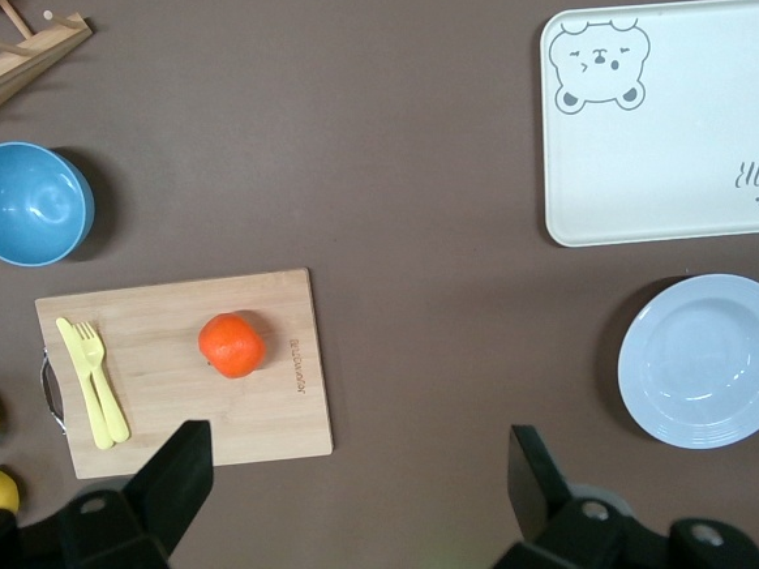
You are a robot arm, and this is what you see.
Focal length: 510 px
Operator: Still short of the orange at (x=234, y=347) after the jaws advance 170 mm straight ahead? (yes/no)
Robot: Yes
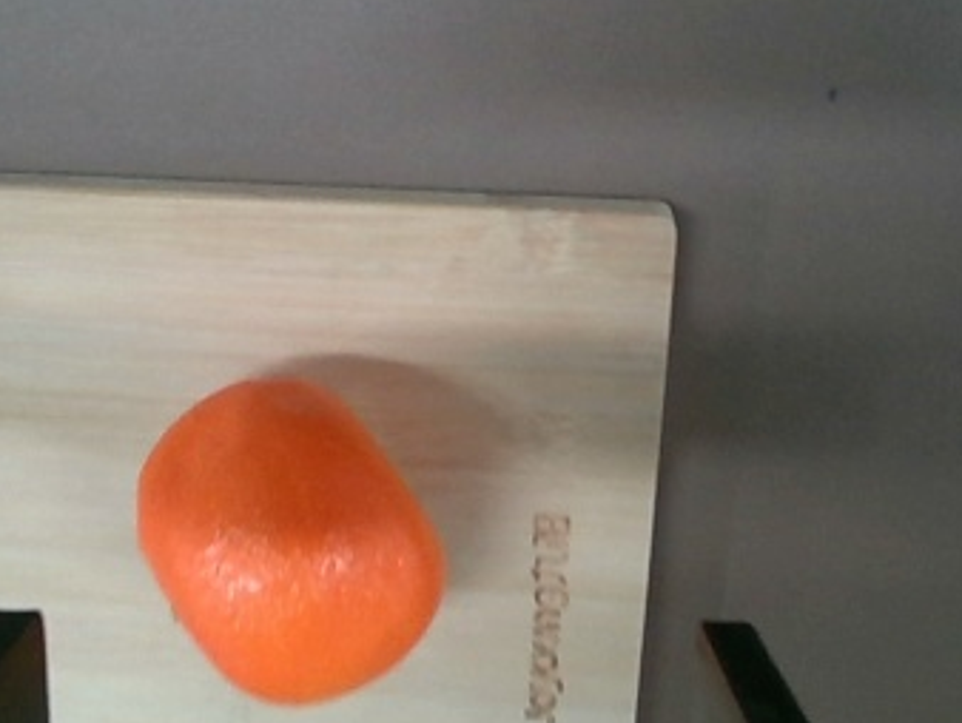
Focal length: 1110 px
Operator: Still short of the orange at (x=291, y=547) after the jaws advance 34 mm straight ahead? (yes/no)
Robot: Yes
